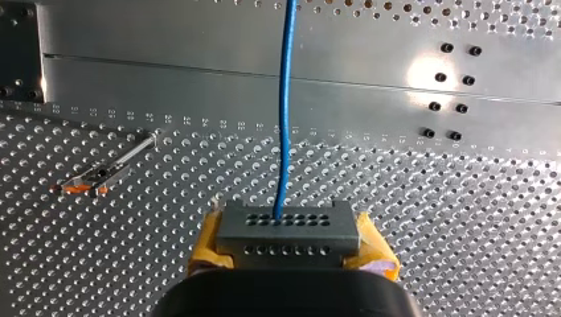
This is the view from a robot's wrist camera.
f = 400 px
**How far away from the viewer does the point at (193, 148) sit? In centimeters, please. Answer in a sentence.**
It's 44.4 centimetres away.

**How much distance separates the camera from the point at (98, 107)? In centimeters, please. Tell me briefly.**
About 43.0 centimetres.

**What's the 3D distance the point at (7, 35) to the point at (193, 148)? In centimeters, please. Answer in a sentence.**
I get 21.7 centimetres.

